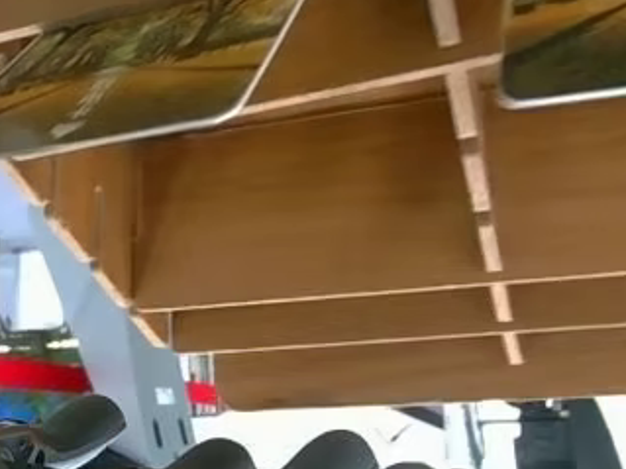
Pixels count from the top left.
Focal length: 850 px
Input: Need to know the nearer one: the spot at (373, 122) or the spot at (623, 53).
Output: spot at (623, 53)
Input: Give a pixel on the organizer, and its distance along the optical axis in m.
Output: (407, 220), 0.232 m
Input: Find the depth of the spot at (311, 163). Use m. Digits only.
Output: 0.244
